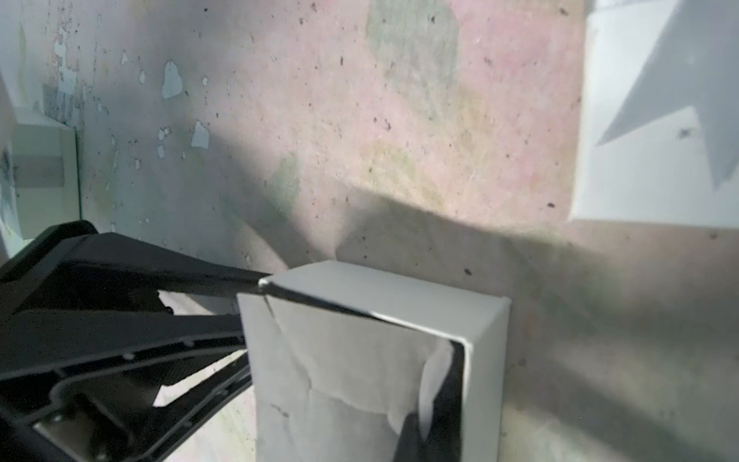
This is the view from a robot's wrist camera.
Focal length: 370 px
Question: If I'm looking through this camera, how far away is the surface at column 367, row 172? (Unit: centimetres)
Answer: 13.2 centimeters from the camera.

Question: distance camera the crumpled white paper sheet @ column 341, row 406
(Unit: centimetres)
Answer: Roughly 10.1 centimeters.

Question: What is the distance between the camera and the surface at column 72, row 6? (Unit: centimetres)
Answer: Roughly 26.8 centimeters.

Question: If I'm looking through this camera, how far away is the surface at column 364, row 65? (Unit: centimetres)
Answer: 12.6 centimeters from the camera.

